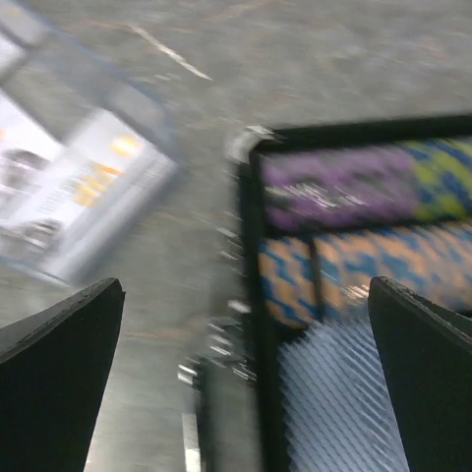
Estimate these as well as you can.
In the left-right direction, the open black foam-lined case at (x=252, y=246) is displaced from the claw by 0.3 cm right.
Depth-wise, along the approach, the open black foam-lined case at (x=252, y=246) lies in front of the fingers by 3.4 cm.
